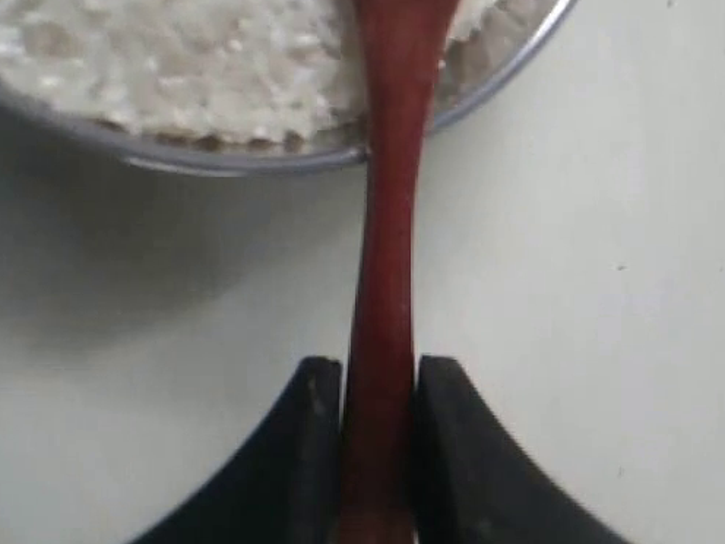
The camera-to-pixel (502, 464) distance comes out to 0.086 m.
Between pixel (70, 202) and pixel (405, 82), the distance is 0.086 m.
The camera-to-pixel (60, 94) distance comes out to 0.094 m.
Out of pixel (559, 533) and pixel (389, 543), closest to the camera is pixel (559, 533).
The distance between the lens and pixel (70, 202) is 0.153 m.
